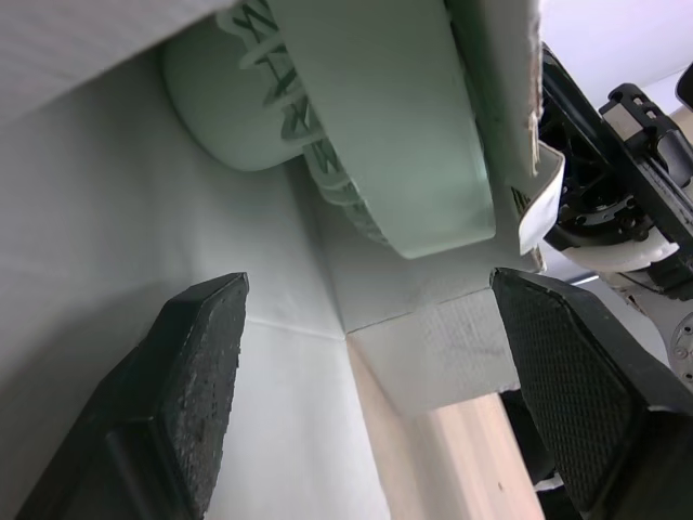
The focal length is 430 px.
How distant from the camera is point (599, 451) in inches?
2.43

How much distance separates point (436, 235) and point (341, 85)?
0.150 feet

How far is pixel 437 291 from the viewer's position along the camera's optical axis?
0.172 metres

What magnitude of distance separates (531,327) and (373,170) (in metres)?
0.044

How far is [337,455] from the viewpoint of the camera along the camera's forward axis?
5.64 inches

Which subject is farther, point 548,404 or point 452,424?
point 452,424

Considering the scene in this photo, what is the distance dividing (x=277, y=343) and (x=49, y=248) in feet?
0.234

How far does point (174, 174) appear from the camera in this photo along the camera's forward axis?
0.365 ft

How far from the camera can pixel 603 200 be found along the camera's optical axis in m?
0.155

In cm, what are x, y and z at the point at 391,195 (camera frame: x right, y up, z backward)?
(0.9, 1.4, -9.1)

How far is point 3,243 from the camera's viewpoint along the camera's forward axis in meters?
0.066

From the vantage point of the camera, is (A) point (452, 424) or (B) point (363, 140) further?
(A) point (452, 424)

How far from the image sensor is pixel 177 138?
11.8 centimetres

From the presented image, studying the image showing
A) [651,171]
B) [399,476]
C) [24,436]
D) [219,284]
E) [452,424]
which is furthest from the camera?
[452,424]

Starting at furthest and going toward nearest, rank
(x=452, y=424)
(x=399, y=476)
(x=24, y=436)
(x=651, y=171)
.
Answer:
(x=452, y=424) > (x=399, y=476) > (x=651, y=171) > (x=24, y=436)

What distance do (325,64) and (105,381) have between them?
2.32 inches

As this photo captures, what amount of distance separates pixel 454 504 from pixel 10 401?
0.246m

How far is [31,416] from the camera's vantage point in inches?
2.45

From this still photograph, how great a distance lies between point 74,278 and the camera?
75 mm

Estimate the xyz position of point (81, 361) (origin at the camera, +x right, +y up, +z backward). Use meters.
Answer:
(-0.044, -0.017, -0.070)

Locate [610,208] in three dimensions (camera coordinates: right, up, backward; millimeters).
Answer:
(96, 19, -156)

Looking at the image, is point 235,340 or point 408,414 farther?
point 408,414

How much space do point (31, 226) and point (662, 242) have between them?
0.629 ft
